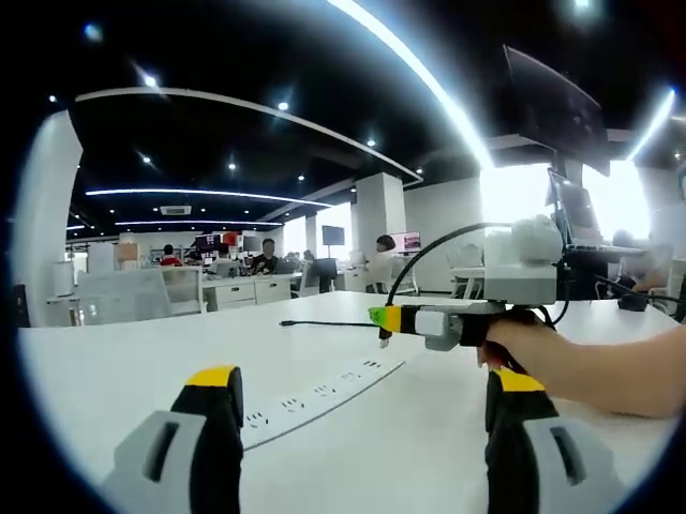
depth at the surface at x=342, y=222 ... 22.0 ft
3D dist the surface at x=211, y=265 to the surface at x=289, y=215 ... 12.4 ft
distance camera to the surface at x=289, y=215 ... 20.4 ft
